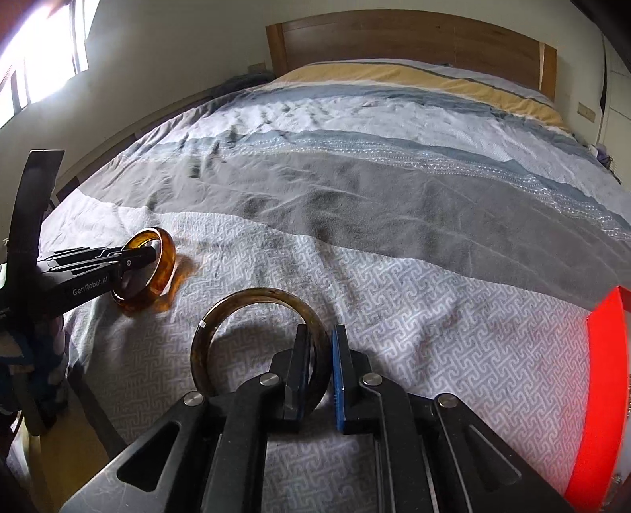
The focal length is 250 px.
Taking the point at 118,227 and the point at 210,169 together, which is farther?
the point at 210,169

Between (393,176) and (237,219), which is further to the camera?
(393,176)

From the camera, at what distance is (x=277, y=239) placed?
171mm

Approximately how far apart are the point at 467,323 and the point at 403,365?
4.4 cm

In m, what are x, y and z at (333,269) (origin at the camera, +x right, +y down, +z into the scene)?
(0.011, 0.008, 0.147)

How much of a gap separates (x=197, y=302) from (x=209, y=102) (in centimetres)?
110.5

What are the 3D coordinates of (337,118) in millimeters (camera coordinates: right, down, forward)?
(42, -267, 421)

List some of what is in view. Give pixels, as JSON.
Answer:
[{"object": "dark brown bangle", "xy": [255, 294]}, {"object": "red box", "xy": [601, 396]}]

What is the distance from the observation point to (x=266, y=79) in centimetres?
138.3

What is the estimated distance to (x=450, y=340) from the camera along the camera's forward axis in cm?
10.5

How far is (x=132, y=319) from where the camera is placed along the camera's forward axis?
14.0cm

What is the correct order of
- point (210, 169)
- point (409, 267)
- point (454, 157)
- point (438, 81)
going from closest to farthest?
point (409, 267)
point (454, 157)
point (210, 169)
point (438, 81)

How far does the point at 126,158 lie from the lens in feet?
1.805

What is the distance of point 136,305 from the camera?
5.63 inches

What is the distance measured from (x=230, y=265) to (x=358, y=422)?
0.132 meters

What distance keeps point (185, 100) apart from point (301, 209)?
175.4cm

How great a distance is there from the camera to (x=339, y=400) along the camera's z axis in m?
0.067

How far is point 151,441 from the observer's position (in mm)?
39
